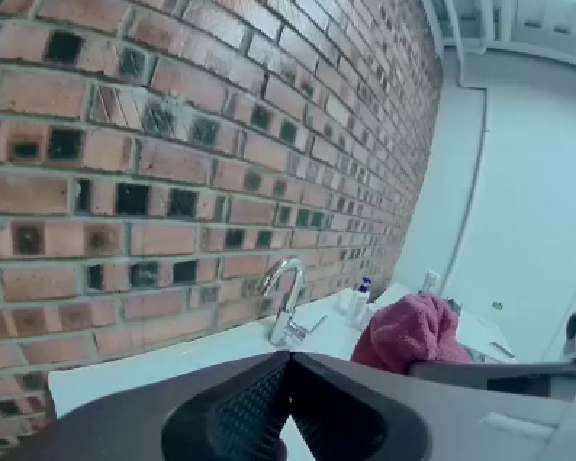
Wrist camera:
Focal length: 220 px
Input: please estimate depth for the faucet
No need to be exact.
Output: Around 519mm
Input: How far from the camera would you say the point at x=375, y=136 is? No need to be exact.
Output: Around 723mm
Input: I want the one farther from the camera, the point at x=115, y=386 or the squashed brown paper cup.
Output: This photo doesn't show any squashed brown paper cup.
Input: What's the distance between the point at x=430, y=183 and the point at x=391, y=299? No need to be exact.
Output: Around 914mm
